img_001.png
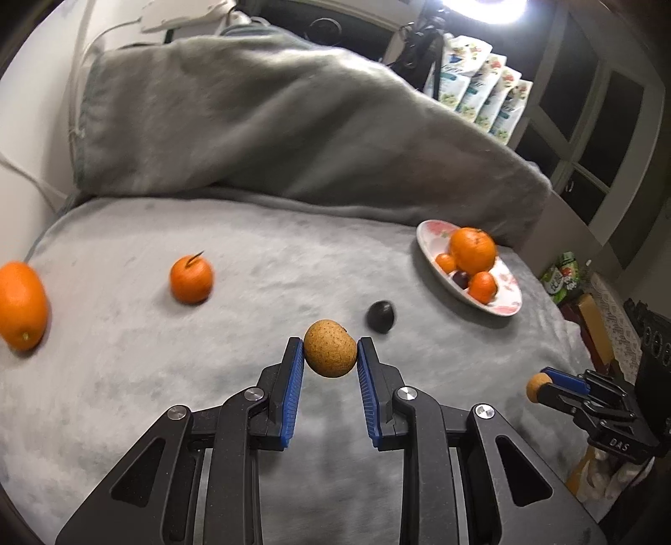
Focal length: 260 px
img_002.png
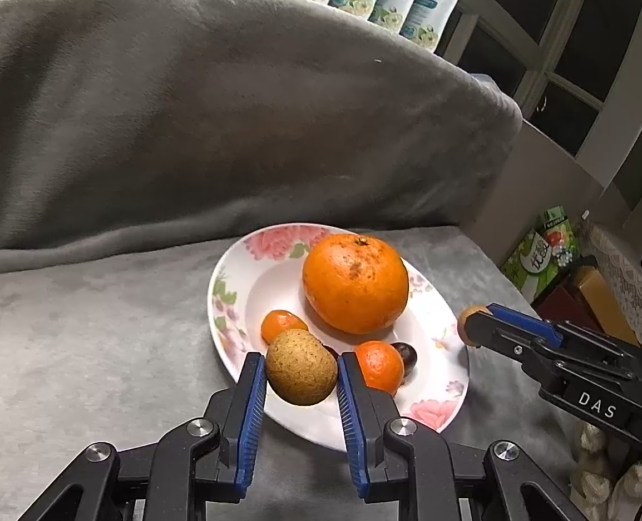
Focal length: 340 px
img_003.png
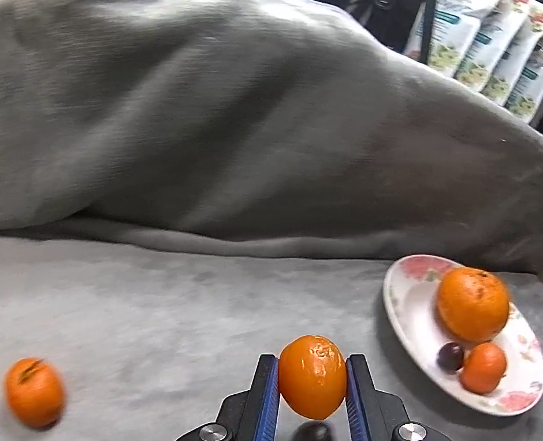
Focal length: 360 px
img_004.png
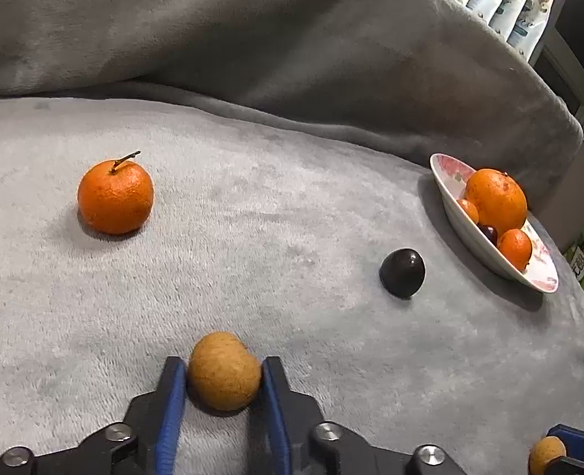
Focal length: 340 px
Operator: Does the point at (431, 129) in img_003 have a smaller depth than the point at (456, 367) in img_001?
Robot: No.
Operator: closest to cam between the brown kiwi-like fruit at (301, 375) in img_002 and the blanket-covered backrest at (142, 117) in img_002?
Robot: The brown kiwi-like fruit.
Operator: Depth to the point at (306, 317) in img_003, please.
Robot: Roughly 25.9cm.
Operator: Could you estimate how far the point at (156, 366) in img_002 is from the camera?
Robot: Roughly 16.8cm.
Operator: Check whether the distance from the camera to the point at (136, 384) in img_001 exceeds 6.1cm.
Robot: Yes.
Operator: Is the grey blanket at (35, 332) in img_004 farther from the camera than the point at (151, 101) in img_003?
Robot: No.
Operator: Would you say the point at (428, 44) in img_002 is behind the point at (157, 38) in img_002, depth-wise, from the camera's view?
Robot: Yes.
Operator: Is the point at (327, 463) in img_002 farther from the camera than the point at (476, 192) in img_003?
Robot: No.
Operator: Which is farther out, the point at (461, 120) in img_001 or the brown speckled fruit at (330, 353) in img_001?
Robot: The point at (461, 120) in img_001.
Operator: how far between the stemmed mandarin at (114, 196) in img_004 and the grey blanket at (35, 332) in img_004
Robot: Roughly 6.7cm.
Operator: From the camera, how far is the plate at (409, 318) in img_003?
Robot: Roughly 27.2cm.
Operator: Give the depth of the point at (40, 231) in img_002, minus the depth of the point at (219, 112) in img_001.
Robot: -3.3cm.
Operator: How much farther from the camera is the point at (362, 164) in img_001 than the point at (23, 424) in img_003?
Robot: 16.2cm.
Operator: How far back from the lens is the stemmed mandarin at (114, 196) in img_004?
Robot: Roughly 13.4cm.
